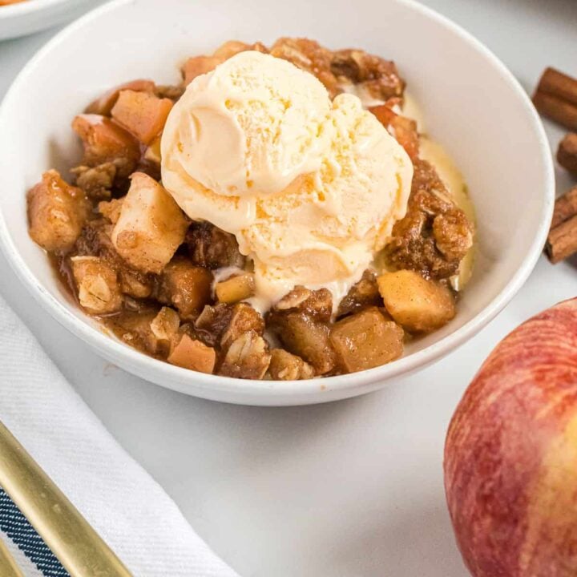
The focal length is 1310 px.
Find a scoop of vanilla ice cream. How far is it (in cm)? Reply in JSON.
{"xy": [286, 171], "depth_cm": 34.1}
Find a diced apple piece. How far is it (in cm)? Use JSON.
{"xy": [148, 225], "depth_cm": 35.1}
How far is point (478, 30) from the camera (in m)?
0.472
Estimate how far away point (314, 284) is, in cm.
35.5
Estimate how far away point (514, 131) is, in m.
0.383
